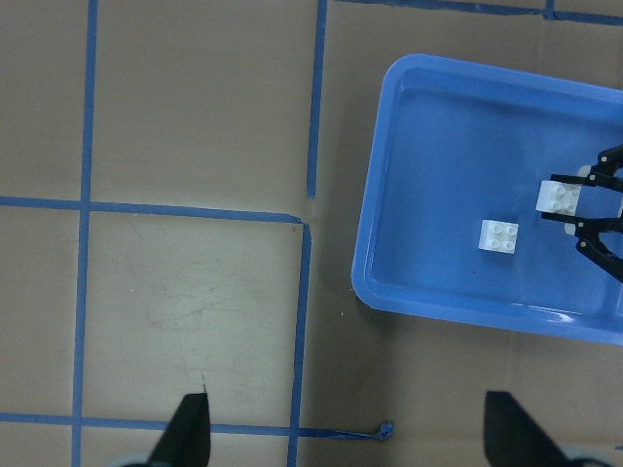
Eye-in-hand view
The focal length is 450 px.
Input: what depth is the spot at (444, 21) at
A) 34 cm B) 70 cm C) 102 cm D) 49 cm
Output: D
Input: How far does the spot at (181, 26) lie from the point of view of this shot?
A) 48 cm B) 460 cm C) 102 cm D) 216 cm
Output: A
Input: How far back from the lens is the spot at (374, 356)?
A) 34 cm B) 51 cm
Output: B
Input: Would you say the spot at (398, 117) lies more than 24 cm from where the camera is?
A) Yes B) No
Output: A
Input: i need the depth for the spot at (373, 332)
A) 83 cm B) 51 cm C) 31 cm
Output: B
